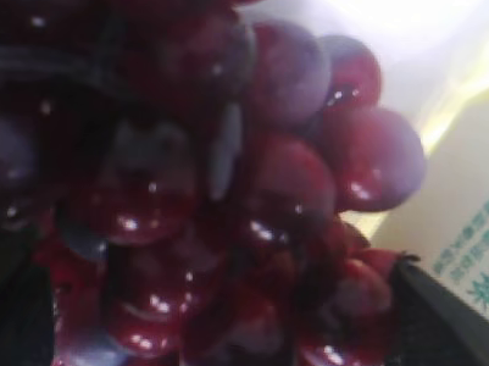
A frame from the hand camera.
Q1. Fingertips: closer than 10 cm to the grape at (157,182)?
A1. yep

